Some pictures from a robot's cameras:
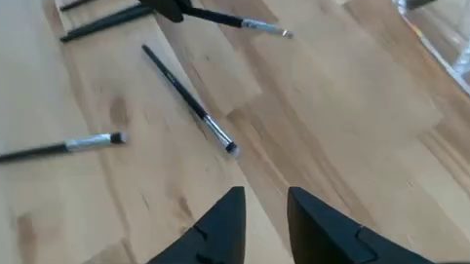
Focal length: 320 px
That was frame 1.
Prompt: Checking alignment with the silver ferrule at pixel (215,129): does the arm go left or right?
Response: left

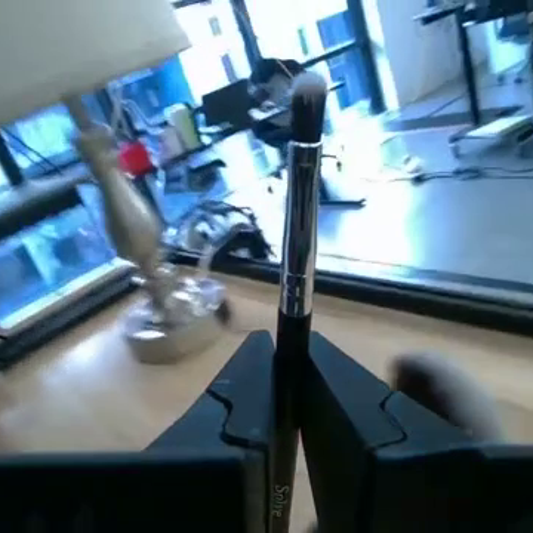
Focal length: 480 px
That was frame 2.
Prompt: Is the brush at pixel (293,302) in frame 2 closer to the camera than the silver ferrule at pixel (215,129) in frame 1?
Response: yep

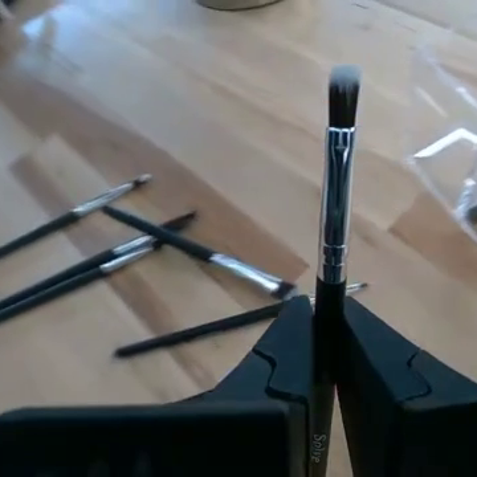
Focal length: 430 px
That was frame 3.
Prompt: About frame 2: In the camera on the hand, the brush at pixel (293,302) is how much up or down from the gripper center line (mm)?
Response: 18 millimetres up

